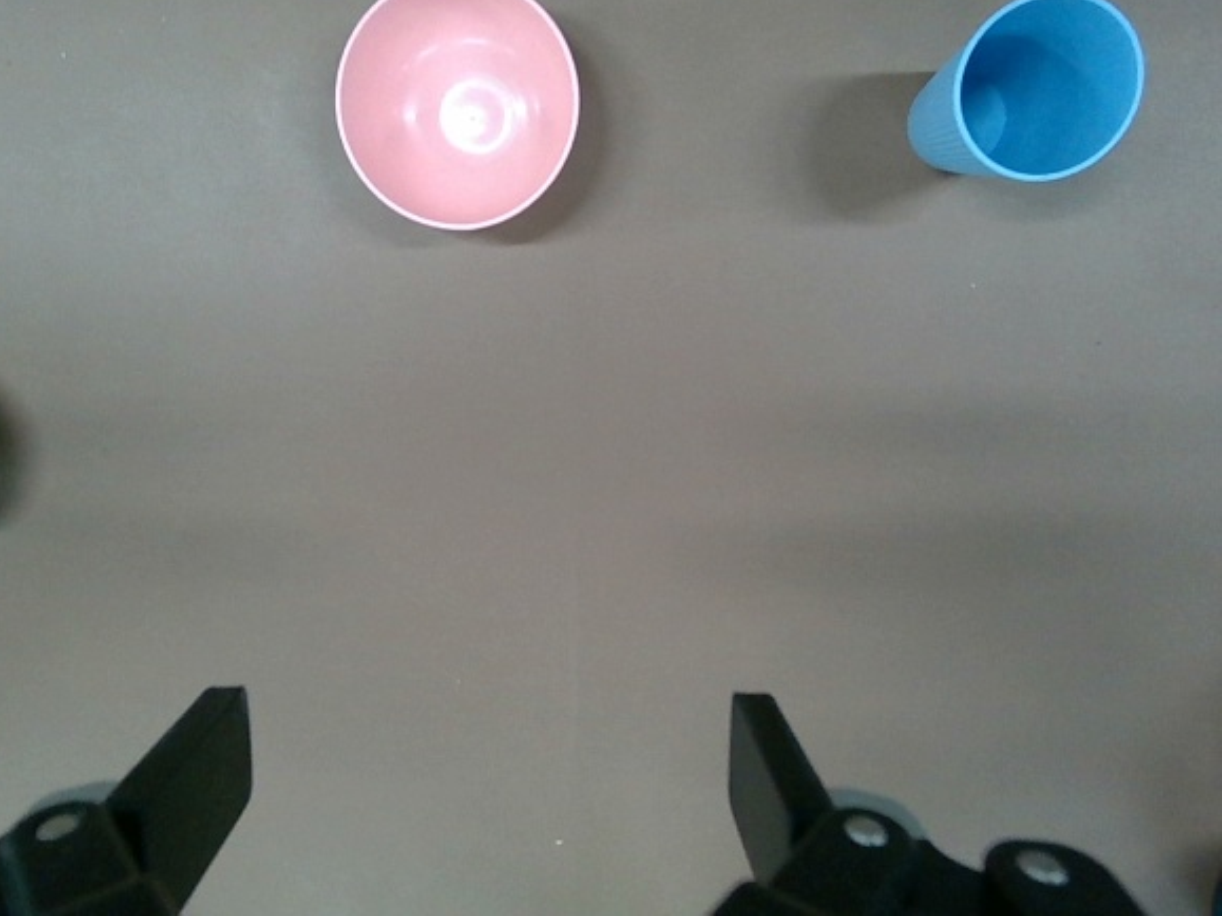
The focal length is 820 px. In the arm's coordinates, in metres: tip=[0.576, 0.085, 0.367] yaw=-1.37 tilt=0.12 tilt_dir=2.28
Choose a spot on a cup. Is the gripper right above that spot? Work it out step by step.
Cup: pixel (1033, 91)
Spot straight below the gripper: (587, 407)
Error right in the image ≈ 0.243 m
Error up in the image ≈ 0.180 m
Image right, in the arm's axes = (cos(yaw), sin(yaw)) = (cos(-1.37), sin(-1.37)) = (0.199, -0.980)
Image up, in the arm's axes = (-sin(yaw), cos(yaw)) = (0.980, 0.199)
Move = error right × image right + error up × image up = 0.243 × (0.199, -0.980) + 0.180 × (0.980, 0.199) = (0.225, -0.202) m
Goal = tip + move = (0.576, 0.085) + (0.225, -0.202) = (0.801, -0.117) m
Length of the move = √(0.225² + (-0.202)²) = 0.302 m
Lined up (within 0.02 m)? 0.302 ≥ 0.02, so no
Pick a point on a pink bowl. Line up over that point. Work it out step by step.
Pink bowl: pixel (459, 100)
Spot straight below the gripper: (587, 407)
Error right in the image ≈ -0.074 m
Error up in the image ≈ 0.187 m
Image right, in the arm's axes = (cos(yaw), sin(yaw)) = (cos(-1.37), sin(-1.37)) = (0.199, -0.980)
Image up, in the arm's axes = (-sin(yaw), cos(yaw)) = (0.980, 0.199)
Move = error right × image right + error up × image up = -0.074 × (0.199, -0.980) + 0.187 × (0.980, 0.199) = (0.169, 0.110) m
Goal = tip + move = (0.576, 0.085) + (0.169, 0.110) = (0.745, 0.195) m
Length of the move = √(0.169² + 0.110²) = 0.202 m
Lined up to begin with (within 0.02 m)? 0.202 ≥ 0.02, so no
